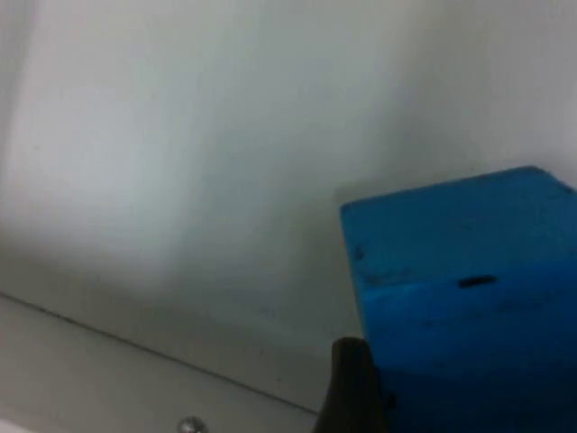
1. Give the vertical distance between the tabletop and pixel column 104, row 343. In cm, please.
Its height is 0.0 centimeters.
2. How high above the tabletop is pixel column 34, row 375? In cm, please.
Its height is 2.4 centimeters.
